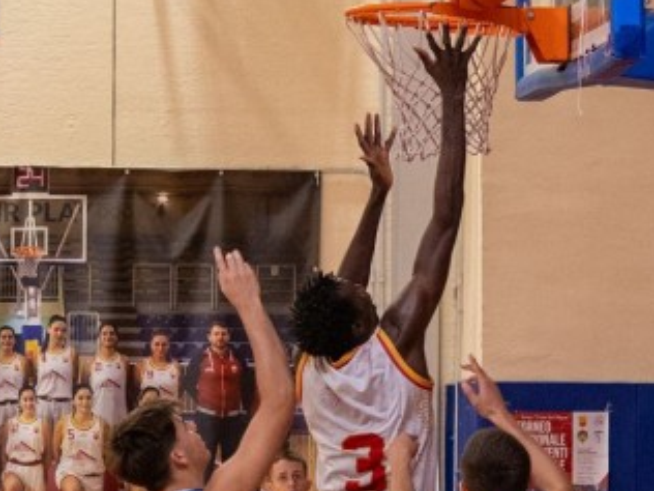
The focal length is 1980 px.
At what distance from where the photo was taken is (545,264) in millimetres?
11501

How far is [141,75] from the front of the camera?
12814 millimetres

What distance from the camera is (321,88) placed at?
12900 millimetres

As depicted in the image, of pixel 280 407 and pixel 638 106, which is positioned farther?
pixel 638 106

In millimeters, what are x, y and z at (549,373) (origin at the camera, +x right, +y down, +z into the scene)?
(1289, 743, 11438)

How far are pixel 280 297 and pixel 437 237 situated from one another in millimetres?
6266

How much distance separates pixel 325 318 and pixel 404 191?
20.7 ft

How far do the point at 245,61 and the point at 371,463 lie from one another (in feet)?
22.4

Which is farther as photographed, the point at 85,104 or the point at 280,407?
the point at 85,104

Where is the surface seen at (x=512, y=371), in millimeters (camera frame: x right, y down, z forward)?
(1070, 729, 11403)

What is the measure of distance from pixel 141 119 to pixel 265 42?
95 centimetres

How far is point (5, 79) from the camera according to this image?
12759 millimetres

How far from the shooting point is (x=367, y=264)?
667cm

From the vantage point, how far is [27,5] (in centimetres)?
1276

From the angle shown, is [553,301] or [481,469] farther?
[553,301]

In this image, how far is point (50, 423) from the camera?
493 inches

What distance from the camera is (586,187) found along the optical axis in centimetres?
1153

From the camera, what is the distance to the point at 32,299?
1261 centimetres

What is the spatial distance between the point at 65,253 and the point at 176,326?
85 cm

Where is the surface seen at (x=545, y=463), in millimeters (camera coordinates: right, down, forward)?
(616, 613, 5564)

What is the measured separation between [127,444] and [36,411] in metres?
7.16
